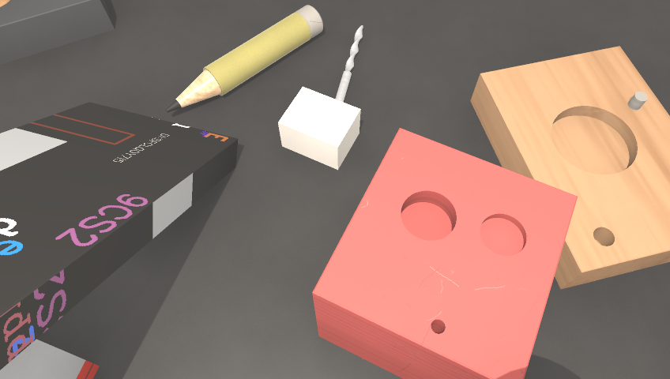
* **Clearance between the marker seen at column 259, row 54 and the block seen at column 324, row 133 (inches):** 1.4
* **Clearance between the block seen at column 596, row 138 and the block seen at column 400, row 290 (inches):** 0.4
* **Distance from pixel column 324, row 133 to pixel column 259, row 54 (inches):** 2.8
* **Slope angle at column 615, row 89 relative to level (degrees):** 0
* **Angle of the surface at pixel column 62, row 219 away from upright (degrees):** 54
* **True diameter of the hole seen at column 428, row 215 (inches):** 0.8
